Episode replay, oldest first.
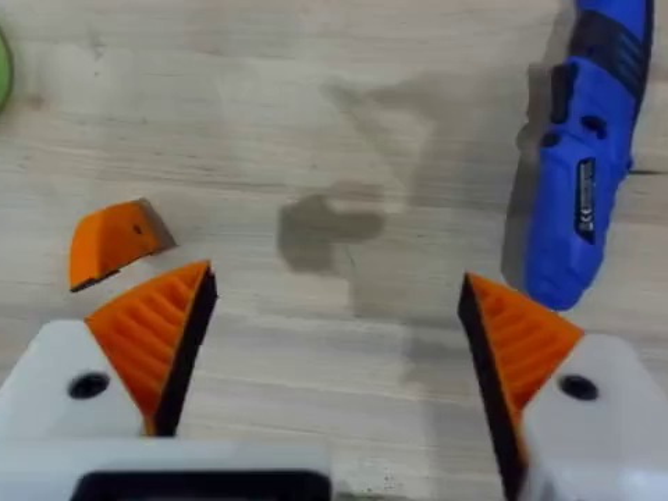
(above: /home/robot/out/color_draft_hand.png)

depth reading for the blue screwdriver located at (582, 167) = 30 centimeters.
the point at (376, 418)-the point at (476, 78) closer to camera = The point at (476, 78).
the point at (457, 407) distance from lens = 39 centimeters.
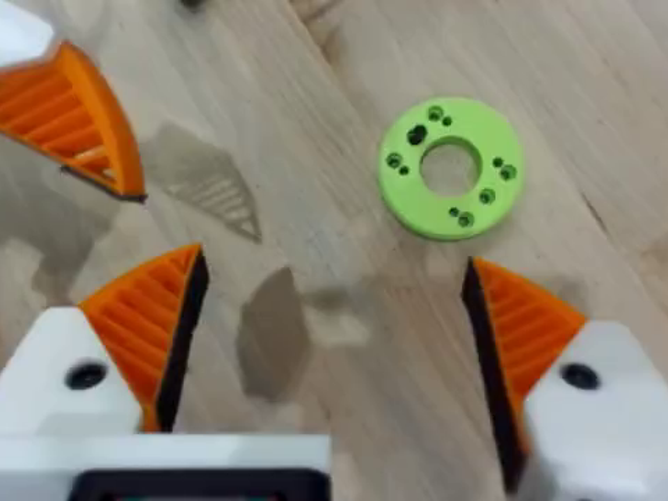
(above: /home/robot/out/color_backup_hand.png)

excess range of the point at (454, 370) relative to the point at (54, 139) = 15 centimeters.
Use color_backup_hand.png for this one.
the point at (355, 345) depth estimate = 33 centimeters.
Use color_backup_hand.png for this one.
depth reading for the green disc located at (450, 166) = 33 centimeters.
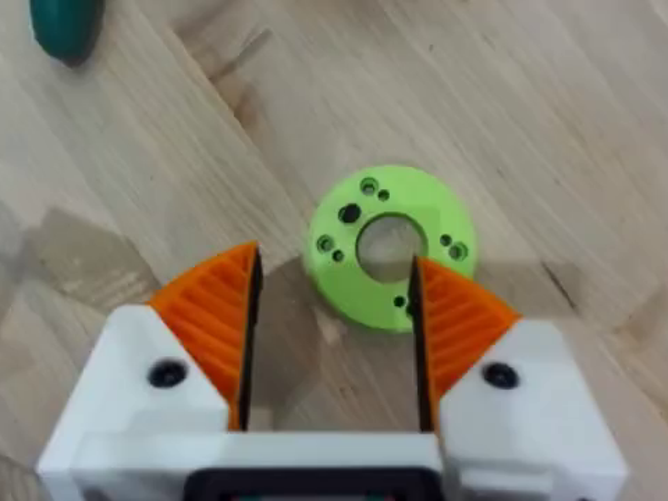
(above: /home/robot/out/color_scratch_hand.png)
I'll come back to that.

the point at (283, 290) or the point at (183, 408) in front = The point at (183, 408).
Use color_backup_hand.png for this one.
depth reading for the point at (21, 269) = 35 centimeters.
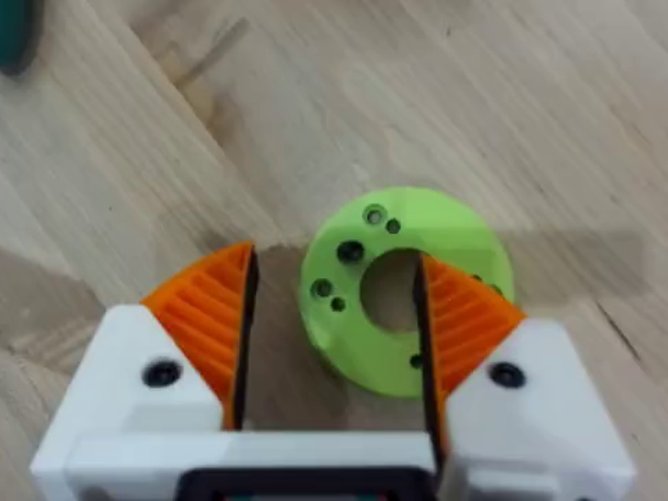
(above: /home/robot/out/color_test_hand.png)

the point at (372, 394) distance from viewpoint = 23 centimeters.
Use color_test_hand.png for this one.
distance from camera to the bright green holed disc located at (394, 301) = 23 centimeters.
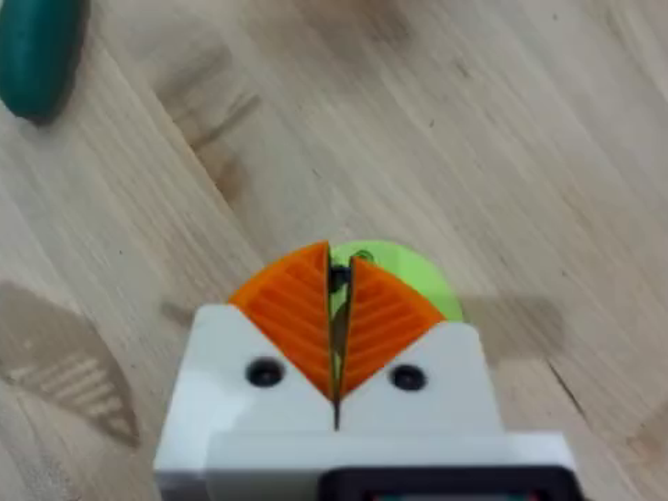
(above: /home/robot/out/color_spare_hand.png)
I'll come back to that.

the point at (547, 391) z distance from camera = 26 centimeters.
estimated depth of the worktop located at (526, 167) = 28 centimeters.
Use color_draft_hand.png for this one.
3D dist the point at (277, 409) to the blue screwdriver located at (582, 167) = 27 centimeters.
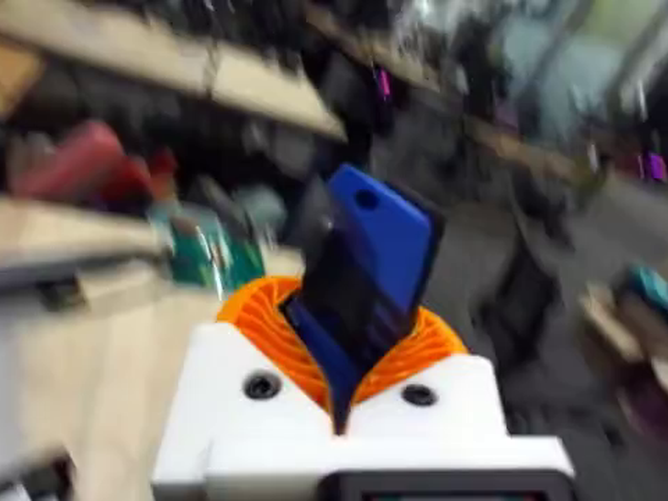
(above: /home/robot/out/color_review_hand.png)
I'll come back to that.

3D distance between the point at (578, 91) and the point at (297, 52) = 269 centimeters.
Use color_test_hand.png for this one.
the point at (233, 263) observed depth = 19 centimeters.
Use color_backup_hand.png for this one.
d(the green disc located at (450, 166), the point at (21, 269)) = 30 centimeters.
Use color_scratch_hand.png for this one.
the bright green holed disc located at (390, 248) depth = 28 centimeters.
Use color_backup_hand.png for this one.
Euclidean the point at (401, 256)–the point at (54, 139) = 21 centimeters.
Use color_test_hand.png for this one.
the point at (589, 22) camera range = 23 centimeters.
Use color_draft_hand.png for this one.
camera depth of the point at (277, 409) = 40 centimeters.
